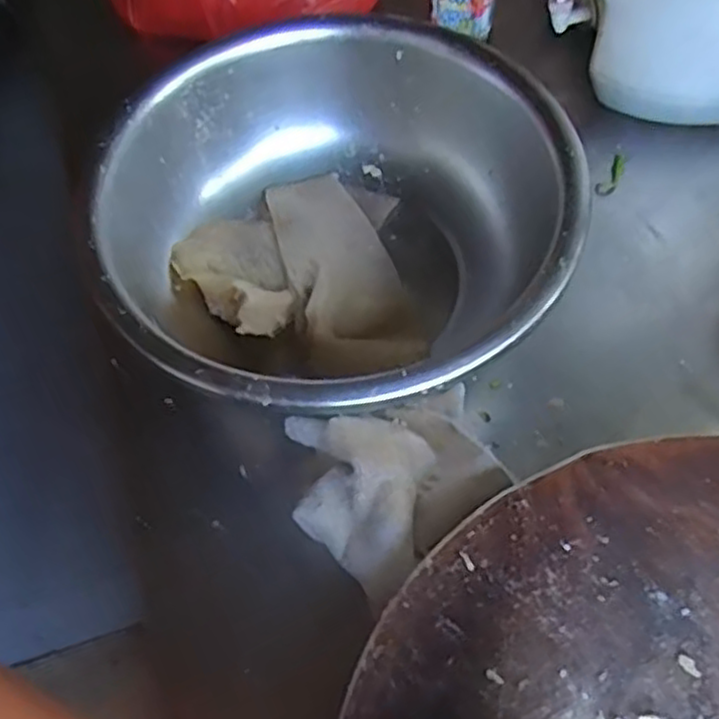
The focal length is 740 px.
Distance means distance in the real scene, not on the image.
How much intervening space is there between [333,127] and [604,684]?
0.514 metres

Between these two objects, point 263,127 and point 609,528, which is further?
point 263,127

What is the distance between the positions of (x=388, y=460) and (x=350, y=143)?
13.36 inches

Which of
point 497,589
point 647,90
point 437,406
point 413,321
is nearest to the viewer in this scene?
point 497,589

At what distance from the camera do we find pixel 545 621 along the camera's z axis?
427 mm

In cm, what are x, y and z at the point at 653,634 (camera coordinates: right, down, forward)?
(16.9, 15.8, 42.2)

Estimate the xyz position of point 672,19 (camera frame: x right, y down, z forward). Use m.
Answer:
(0.261, -0.283, 0.623)

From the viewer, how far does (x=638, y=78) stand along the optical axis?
2.224 ft

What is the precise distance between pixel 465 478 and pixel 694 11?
0.432 m

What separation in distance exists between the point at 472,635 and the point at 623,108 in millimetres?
528

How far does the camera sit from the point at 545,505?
1.507ft

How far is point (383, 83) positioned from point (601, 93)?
0.217 meters

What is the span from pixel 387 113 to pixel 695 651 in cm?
50.2

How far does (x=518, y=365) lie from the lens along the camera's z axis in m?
0.607

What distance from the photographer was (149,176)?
0.619 m

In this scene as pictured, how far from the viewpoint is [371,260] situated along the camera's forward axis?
0.638 metres

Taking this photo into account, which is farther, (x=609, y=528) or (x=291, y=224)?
(x=291, y=224)

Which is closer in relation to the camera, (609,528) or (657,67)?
(609,528)

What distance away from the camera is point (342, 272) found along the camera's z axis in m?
0.629

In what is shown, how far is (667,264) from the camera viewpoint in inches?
25.77

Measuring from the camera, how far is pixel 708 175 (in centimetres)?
70.4

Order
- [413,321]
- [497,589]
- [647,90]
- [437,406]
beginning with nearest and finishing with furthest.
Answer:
[497,589] → [437,406] → [413,321] → [647,90]

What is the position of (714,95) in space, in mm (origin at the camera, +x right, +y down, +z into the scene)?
(320, -238, 673)
